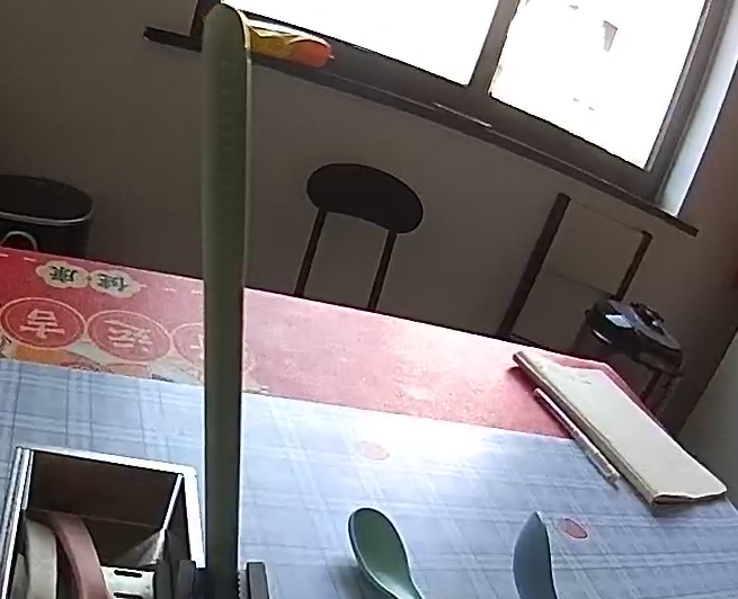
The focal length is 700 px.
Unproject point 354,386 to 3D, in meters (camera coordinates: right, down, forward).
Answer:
(-0.012, 0.075, 0.602)

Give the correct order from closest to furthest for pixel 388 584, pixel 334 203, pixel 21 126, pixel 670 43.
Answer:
1. pixel 388 584
2. pixel 21 126
3. pixel 334 203
4. pixel 670 43

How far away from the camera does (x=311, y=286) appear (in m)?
1.489

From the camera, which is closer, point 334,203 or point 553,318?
point 334,203

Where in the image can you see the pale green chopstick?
(224, 283)

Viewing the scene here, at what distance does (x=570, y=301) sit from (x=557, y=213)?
262 mm

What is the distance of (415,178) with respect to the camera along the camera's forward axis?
1.521 m

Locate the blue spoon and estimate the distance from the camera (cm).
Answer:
(542, 575), 31.8 cm

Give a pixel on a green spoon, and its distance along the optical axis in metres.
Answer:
(396, 588), 0.371 metres

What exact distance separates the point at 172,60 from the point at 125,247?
1.285 ft

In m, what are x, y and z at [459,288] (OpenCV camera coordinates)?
(0.221, -0.029, 1.691)

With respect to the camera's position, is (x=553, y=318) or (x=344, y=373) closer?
(x=344, y=373)

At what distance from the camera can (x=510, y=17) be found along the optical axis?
5.175 ft

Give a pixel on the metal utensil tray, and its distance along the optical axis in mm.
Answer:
(11,554), 251 mm

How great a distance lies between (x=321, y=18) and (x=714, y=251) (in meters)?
1.324

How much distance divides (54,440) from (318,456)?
7.29 inches

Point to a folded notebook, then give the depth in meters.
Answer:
(628,429), 0.744 meters

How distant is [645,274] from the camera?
1.883 metres

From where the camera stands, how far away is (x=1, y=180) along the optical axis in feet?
3.699

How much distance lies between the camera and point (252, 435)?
0.477 meters

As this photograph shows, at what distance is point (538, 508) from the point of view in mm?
536

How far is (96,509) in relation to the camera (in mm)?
338

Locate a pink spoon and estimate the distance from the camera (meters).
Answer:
[81, 575], 0.278 meters
